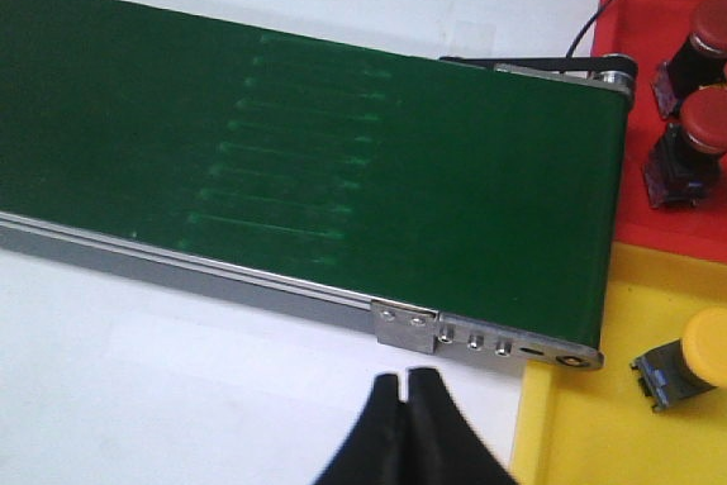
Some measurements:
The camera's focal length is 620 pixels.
The approach depth from the fingertips to the yellow button located at (725,347) is about 6 inches.
The approach depth from the fingertips to the red button located at (725,23) is about 11 inches.
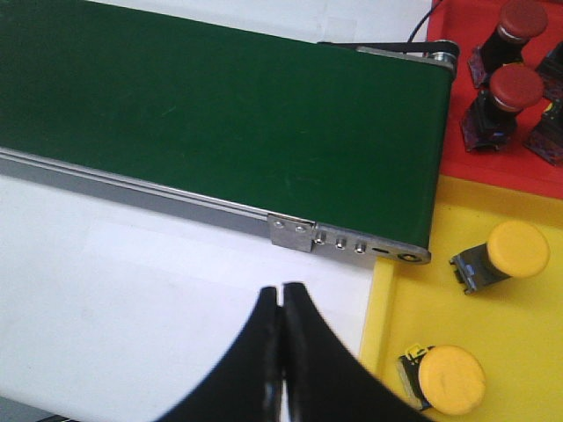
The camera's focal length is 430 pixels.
The approach depth from the fingertips to the yellow tray located at (508,323) is about 7 inches.
The approach depth from the fingertips to the yellow button located at (450,374) is about 4 inches.
